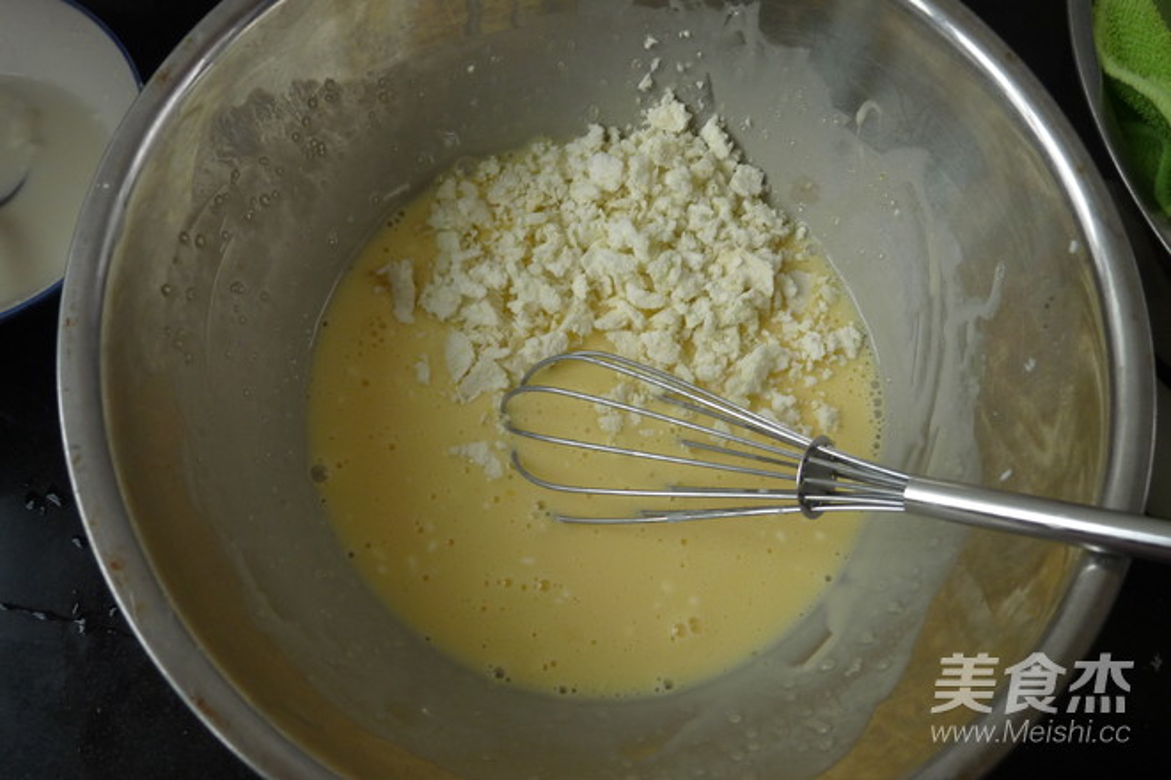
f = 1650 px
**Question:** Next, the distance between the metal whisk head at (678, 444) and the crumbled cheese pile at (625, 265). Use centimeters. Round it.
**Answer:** Around 5 centimeters.

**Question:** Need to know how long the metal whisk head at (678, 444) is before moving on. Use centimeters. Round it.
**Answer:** Around 11 centimeters.

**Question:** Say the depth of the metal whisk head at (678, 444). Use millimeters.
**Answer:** Around 426 millimeters.

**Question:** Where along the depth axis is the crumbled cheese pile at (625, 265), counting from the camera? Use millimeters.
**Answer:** Around 429 millimeters.

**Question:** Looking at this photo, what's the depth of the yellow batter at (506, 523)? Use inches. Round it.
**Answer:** Around 17 inches.

